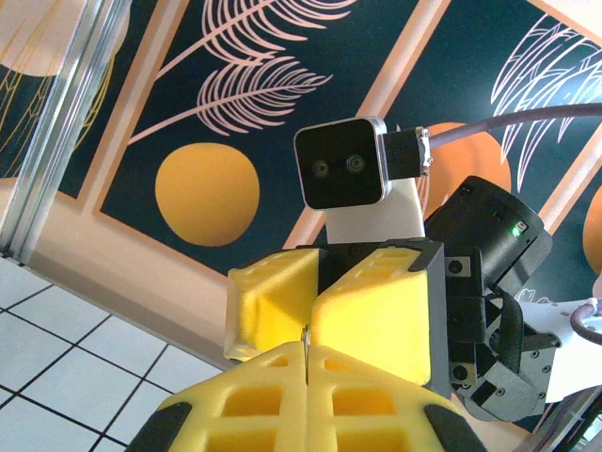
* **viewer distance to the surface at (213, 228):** 25.3 inches
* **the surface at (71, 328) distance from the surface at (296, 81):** 19.3 inches
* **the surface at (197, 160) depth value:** 24.3 inches
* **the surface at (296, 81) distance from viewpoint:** 23.1 inches
